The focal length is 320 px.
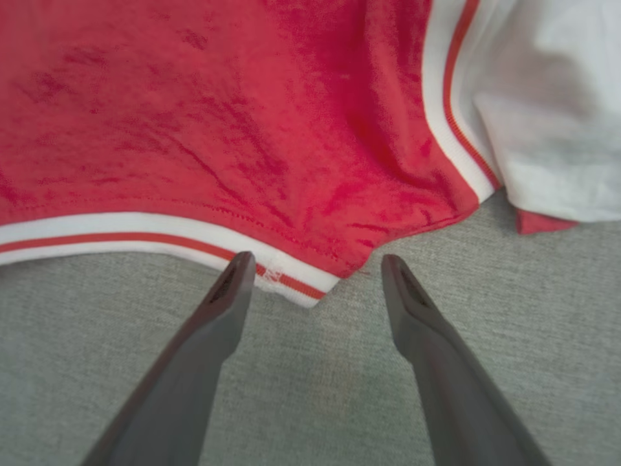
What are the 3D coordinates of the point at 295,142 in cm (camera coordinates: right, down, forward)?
(-0.6, -3.4, 12.0)

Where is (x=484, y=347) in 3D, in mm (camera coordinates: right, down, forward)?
(66, 43, 120)

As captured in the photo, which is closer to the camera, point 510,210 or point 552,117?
point 552,117

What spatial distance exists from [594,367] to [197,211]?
6.45 inches

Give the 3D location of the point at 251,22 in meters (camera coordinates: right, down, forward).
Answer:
(-0.023, -0.081, 0.120)

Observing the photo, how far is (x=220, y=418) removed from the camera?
0.383 ft

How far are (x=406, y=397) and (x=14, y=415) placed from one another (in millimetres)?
155

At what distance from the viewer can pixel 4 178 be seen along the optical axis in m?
0.12

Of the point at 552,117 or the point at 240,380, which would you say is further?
the point at 240,380

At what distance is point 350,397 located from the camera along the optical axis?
0.12 meters

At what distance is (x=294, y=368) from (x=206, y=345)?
55 mm

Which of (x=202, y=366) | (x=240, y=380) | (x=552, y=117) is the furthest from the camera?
(x=240, y=380)

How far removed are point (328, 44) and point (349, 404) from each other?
0.14 meters

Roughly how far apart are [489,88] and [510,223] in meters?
0.05

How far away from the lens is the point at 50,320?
121 millimetres

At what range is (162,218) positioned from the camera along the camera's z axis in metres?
0.12

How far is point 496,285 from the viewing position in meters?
0.12

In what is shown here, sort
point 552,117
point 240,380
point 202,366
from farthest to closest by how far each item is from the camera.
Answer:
point 240,380, point 552,117, point 202,366

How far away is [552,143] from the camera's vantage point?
0.10 metres

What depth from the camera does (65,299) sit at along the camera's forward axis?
121mm

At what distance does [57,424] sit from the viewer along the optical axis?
0.12 metres

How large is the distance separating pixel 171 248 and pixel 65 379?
2.66 inches

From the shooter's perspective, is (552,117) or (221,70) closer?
(552,117)
